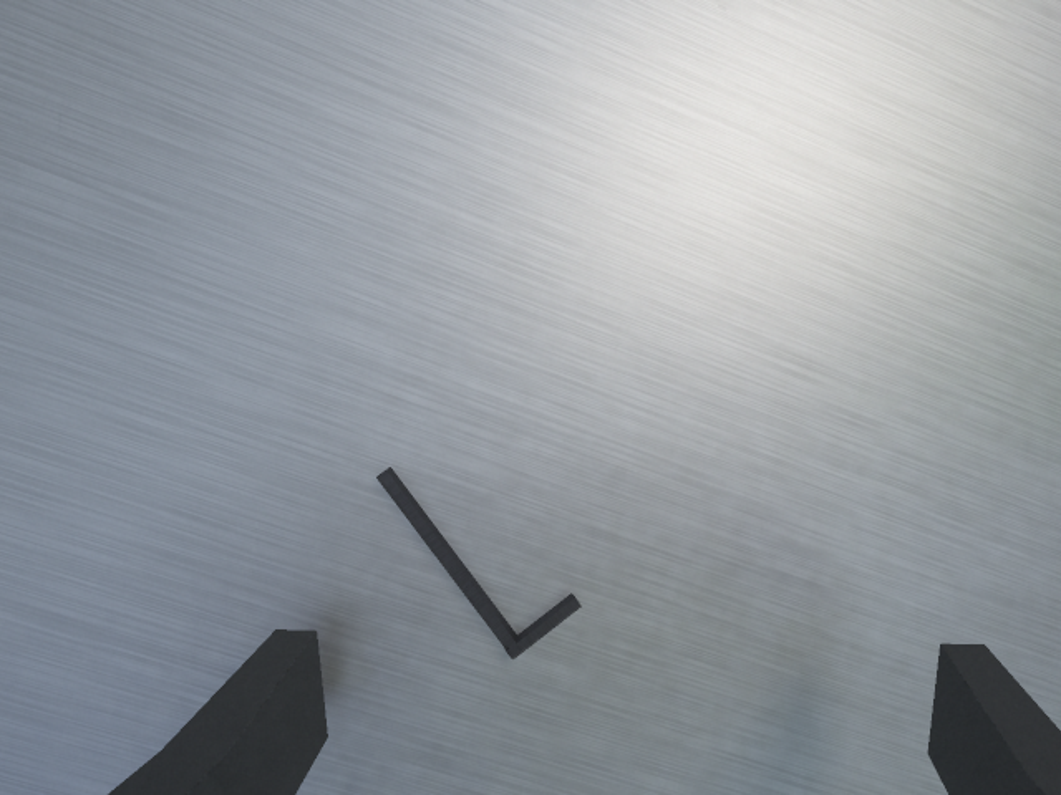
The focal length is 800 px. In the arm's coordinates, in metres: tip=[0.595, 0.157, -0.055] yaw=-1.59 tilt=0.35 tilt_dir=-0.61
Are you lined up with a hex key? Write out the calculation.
Hex key: pixel (468, 582)
Where the gripper would land: (603, 656)
Error right in the picture ≈ -0.025 m
Error up in the picture ≈ 0.015 m
Picture right, in the arm's axes = (cos(yaw), sin(yaw)) = (cos(-1.59), sin(-1.59)) = (-0.019, -1.000)
Picture up, in the arm's axes = (-sin(yaw), cos(yaw)) = (1.000, -0.019)
Move = error right × picture right + error up × picture up = -0.025 × (-0.019, -1.000) + 0.015 × (1.000, -0.019) = (0.015, 0.025) m
Goal = tip + move = (0.595, 0.157) + (0.015, 0.025) = (0.610, 0.182) m
Length of the move = √(0.015² + 0.025²) = 0.029 m
Lined up (within 0.02 m)? 0.029 ≥ 0.02, so no
